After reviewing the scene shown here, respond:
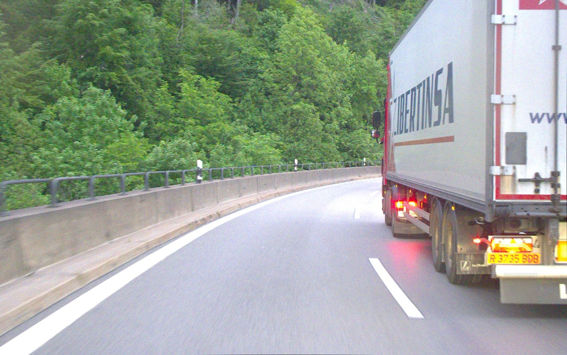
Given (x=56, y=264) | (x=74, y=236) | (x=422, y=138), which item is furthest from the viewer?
(x=422, y=138)

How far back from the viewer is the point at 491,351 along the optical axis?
842 centimetres

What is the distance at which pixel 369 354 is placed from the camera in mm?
8084

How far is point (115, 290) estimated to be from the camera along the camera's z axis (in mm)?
11658

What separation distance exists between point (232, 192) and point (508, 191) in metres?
24.3

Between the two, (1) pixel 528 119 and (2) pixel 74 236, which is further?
(2) pixel 74 236

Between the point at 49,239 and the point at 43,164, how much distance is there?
55.6m

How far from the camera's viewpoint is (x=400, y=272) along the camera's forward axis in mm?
14281

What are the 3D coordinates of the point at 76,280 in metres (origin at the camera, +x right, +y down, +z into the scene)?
(-2.30, 1.18, 11.37)

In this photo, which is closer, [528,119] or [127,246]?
[528,119]

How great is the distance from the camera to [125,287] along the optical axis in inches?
472

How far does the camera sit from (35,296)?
10039 millimetres

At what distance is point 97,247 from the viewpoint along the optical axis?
50.5ft

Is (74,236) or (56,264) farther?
(74,236)

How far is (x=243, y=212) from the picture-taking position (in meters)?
29.3

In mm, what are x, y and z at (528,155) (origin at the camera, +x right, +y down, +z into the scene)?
(2130, -157, 8737)

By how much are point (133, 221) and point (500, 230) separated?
32.5ft

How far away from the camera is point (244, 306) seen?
1063cm

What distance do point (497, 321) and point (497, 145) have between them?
1701 millimetres

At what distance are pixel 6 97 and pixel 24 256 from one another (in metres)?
66.7

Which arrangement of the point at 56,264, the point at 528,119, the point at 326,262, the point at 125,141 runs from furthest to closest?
the point at 125,141 > the point at 326,262 > the point at 56,264 > the point at 528,119

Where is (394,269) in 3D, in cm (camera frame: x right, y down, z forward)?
(165, 137, 1469)

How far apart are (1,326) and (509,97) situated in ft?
15.8
